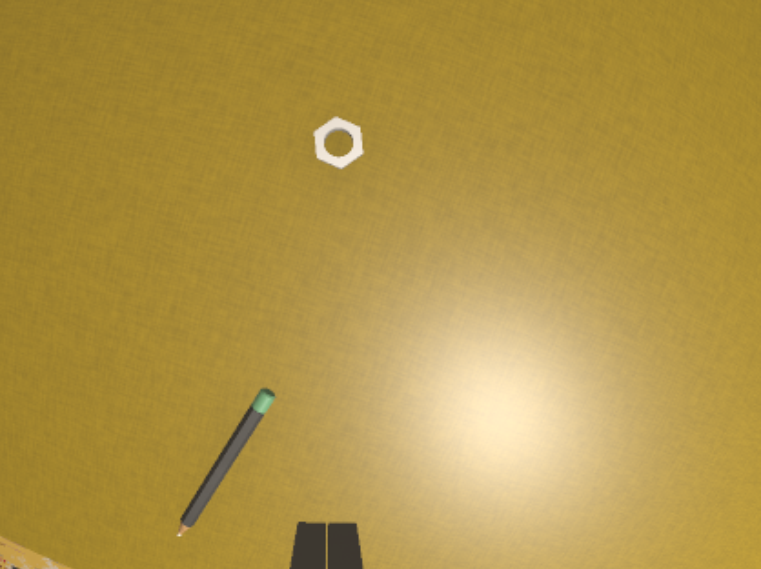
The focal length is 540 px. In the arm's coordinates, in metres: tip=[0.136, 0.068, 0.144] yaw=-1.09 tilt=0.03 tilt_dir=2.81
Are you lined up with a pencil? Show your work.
Pencil: pixel (226, 459)
Going straight down, the gripper lands at: (333, 381)
Error right in the picture ≈ -0.069 m
Error up in the picture ≈ -0.052 m
Picture right, in the arm's axes = (cos(yaw), sin(yaw)) = (cos(-1.09), sin(-1.09)) = (0.462, -0.887)
Picture up, in the arm's axes = (-sin(yaw), cos(yaw)) = (0.887, 0.462)
Move = error right * picture right + error up * picture up = -0.069 * (0.462, -0.887) + (-0.052) * (0.887, 0.462) = (-0.078, 0.037) m
New position = tip + move = (0.136, 0.068) + (-0.078, 0.037) = (0.058, 0.105) m
Length of the move = sqrt((-0.078)^2 + 0.037^2) = 0.086 m
Lined up (within 0.02 m)? 0.086 >= 0.02, so no
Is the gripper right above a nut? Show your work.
Nut: pixel (332, 128)
Going straight down, the gripper lands at: (333, 381)
Error right in the picture ≈ -0.002 m
Error up in the picture ≈ 0.152 m
Picture right, in the arm's axes = (cos(yaw), sin(yaw)) = (cos(-1.09), sin(-1.09)) = (0.462, -0.887)
Picture up, in the arm's axes = (-sin(yaw), cos(yaw)) = (0.887, 0.462)
Move = error right * picture right + error up * picture up = -0.002 * (0.462, -0.887) + 0.152 * (0.887, 0.462) = (0.134, 0.072) m
New position = tip + move = (0.136, 0.068) + (0.134, 0.072) = (0.270, 0.140) m
Length of the move = sqrt(0.134^2 + 0.072^2) = 0.152 m
Lined up (within 0.02 m)? 0.152 >= 0.02, so no
